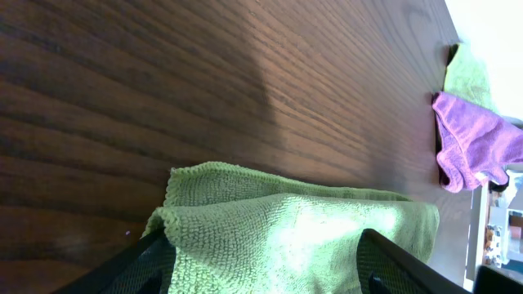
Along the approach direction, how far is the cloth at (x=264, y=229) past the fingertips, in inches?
0.8 in
